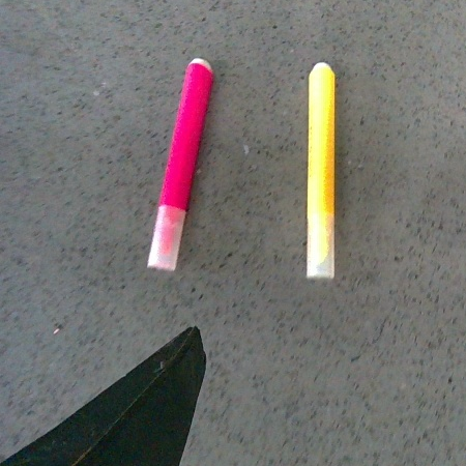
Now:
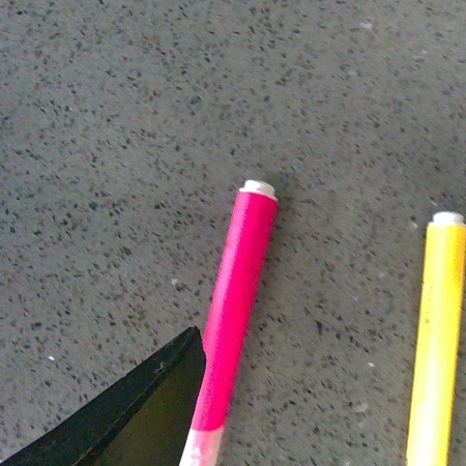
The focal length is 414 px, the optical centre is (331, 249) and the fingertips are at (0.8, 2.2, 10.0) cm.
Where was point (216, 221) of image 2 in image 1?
[176, 92]
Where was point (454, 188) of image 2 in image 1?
[327, 57]
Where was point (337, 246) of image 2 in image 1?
[253, 100]
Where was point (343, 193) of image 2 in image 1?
[256, 67]
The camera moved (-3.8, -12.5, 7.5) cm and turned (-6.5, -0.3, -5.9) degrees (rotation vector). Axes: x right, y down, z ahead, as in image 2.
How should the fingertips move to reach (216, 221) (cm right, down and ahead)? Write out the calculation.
Same point in image 1: (176, 92)
Lens distortion: small
Corrected for the turn = (176, 92) rotated by (6.5, 0.3, 5.9) degrees = (190, 20)
Shift in y = 20 − 221 = -201 px
Pixels from centre = 20 − 249 = -229 px
Depth = (focal length × move down − pixels from centre × move ahead) / shift = (414 × (-12.5) − (-229) × 7.5) / (-201) = (-5175 − (-1717.5)) / (-201) = -3457.5 / (-201) = 17.2 cm
Right of the camera = (x − centre x) × depth / focal length = (216 − 331) × 17.2 / 414 = -4.8 cm
Down from the camera = (y − centre y) × depth / focal length = (221 − 249) × 17.2 / 414 = -1.2 cm
From the fingertips = (right, down, depth) − fingertips = (-4.8, -1.2, 17.2) − (0.8, 2.2, 10.0) = (-5.6, -3.4, 7.2) cm
Between the fingers? no
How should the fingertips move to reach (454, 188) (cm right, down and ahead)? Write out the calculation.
Same point in image 1: (327, 57)
Lens distortion: small
Corrected for the turn = (327, 57) rotated by (6.5, 0.3, 5.9) degrees = (352, -3)
Shift in y = -3 − 188 = -191 px
Pixels from centre = -3 − 249 = -252 px
Depth = (focal length × move down − pixels from centre × move ahead) / shift = (414 × (-12.5) − (-252) × 7.5) / (-191) = (-5175 − (-1890)) / (-191) = -3285 / (-191) = 17.2 cm
Right of the camera = (x − centre x) × depth / focal length = (454 − 331) × 17.2 / 414 = 5.1 cm
Down from the camera = (y − centre y) × depth / focal length = (188 − 249) × 17.2 / 414 = -2.5 cm
From the fingertips = (right, down, depth) − fingertips = (5.1, -2.5, 17.2) − (0.8, 2.2, 10.0) = (4.3, -4.7, 7.2) cm
Between the fingers? no
